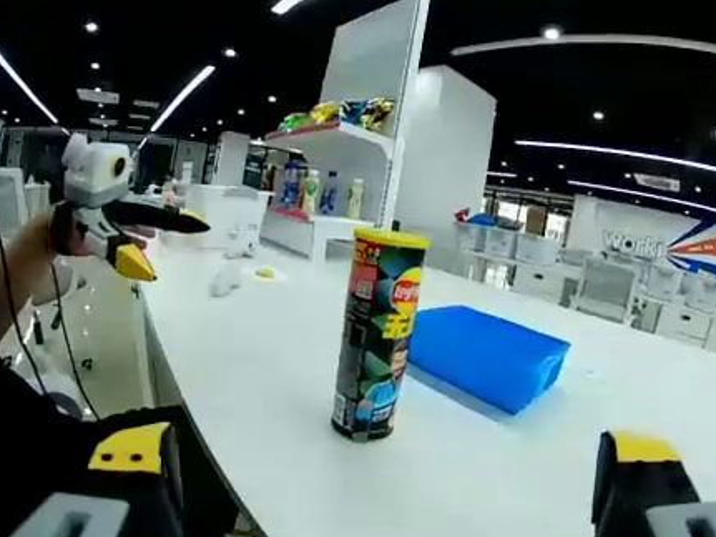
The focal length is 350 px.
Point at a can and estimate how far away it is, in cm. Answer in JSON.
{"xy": [387, 256], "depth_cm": 28.5}
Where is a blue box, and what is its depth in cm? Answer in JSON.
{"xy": [497, 359], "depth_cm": 42.4}
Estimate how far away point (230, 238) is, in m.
1.215
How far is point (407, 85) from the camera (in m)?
1.430
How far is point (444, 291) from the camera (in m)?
1.120
